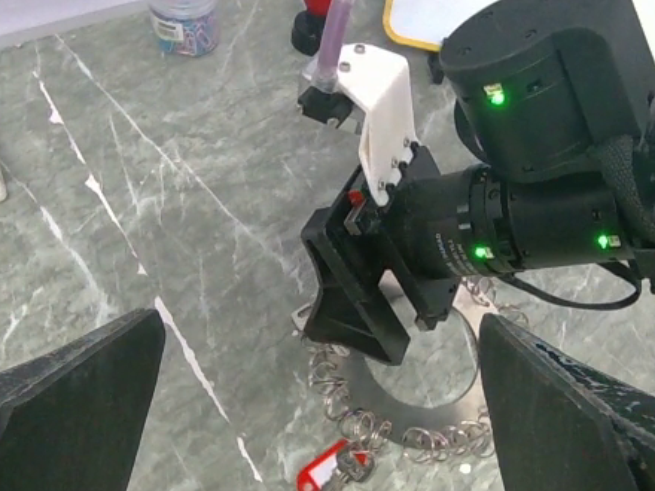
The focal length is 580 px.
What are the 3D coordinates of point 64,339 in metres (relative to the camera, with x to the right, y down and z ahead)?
(-0.171, 0.062, 0.382)

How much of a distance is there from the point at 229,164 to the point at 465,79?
28.1 centimetres

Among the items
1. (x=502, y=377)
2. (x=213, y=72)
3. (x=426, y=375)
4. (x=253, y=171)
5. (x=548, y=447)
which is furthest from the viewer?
(x=213, y=72)

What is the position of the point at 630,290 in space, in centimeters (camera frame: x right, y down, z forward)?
(24.9, 3.7, 46.9)

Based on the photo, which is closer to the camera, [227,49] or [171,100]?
[171,100]

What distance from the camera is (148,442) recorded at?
0.357 metres

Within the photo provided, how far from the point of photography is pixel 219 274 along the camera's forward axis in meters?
0.422

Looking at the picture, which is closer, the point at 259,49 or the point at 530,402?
the point at 530,402

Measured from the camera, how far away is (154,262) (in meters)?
0.419

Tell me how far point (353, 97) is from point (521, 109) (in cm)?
7.9

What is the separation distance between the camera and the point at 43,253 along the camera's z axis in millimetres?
410

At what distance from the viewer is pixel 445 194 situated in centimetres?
28.7

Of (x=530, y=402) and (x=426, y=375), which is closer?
(x=530, y=402)

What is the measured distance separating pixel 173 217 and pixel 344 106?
209 millimetres

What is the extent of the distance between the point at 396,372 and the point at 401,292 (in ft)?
0.303

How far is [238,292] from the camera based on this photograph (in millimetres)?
418

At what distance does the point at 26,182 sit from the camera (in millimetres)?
437

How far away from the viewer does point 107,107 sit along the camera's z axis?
0.483 meters

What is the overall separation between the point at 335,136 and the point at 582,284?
23.9cm

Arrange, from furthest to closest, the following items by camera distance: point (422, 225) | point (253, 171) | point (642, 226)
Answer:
1. point (253, 171)
2. point (422, 225)
3. point (642, 226)

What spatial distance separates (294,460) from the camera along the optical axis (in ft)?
1.196

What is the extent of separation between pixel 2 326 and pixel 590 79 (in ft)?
1.212

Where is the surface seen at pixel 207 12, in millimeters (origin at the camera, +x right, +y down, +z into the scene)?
(-101, -198, 499)
